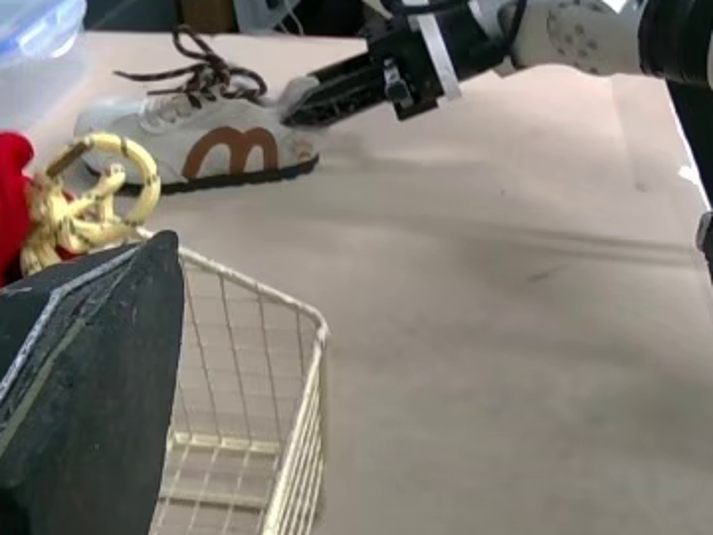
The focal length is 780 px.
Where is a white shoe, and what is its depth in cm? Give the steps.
Pixel: (210, 129)
Endpoints: (177, 191), (228, 63)
Apparent size = √((228 − 177)² + (191 − 63)²) = 138 px
Actual size ≈ 8.8 cm
Distance from the camera = focal length × actual size ÷ apparent size = 780 × 8.8 ÷ 138 = 49.7 cm
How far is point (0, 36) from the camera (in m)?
0.53
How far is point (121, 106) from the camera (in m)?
0.53
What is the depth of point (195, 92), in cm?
48.8
